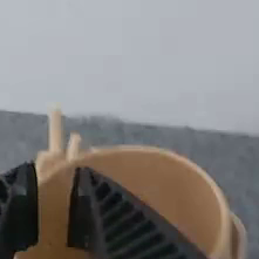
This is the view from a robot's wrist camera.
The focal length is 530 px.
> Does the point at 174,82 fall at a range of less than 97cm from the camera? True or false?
True.
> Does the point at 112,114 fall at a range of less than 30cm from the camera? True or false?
False.
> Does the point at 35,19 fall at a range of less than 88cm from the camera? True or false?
True.
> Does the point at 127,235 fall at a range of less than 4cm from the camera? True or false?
False.
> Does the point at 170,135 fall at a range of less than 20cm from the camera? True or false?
False.
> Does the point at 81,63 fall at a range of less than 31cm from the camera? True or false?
False.
